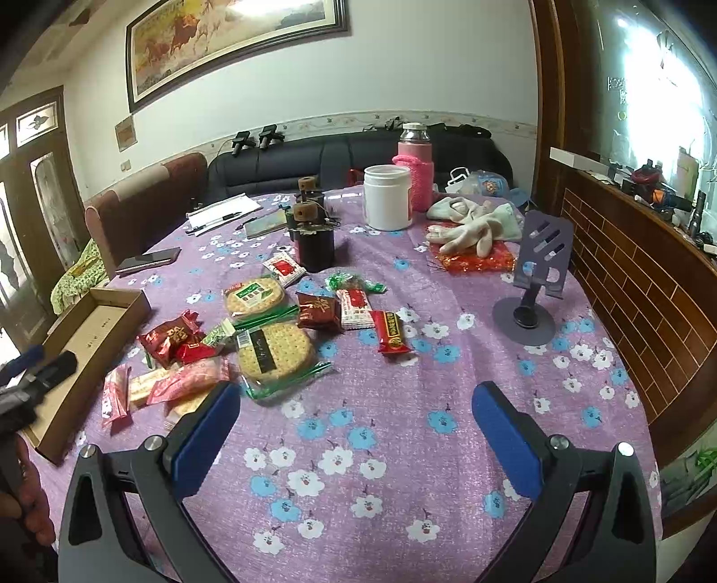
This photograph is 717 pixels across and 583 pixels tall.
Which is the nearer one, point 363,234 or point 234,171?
point 363,234

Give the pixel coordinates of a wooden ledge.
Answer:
(637, 269)

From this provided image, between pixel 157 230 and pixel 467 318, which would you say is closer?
pixel 467 318

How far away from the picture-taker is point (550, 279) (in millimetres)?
246

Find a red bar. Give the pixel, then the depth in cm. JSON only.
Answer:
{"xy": [392, 331], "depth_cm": 26.4}

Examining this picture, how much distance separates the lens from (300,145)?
4.552 feet

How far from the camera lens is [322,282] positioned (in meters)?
0.36

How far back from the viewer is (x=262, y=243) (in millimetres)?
490

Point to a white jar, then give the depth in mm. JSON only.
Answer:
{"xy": [388, 196], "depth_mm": 438}

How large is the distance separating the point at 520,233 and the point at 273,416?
1.457 feet

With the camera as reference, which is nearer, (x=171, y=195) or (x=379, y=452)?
(x=379, y=452)

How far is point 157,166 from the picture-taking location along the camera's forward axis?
4.096 ft

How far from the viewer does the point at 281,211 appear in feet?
1.98

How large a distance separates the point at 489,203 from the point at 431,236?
12.3 centimetres

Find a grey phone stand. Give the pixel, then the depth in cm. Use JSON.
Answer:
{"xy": [533, 287], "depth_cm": 25.6}

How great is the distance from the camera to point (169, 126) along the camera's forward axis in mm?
1453

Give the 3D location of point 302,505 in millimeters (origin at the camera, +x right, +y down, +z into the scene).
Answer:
(-38, 144, 153)

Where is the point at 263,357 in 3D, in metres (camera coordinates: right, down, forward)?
(-0.088, 0.053, 0.248)

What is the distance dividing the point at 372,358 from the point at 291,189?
141.9 centimetres

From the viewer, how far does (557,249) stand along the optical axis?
0.22 meters

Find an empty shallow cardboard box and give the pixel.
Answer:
(97, 323)

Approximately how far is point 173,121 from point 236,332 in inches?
87.99

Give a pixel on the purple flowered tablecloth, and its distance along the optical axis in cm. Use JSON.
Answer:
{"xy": [368, 449], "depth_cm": 18.9}
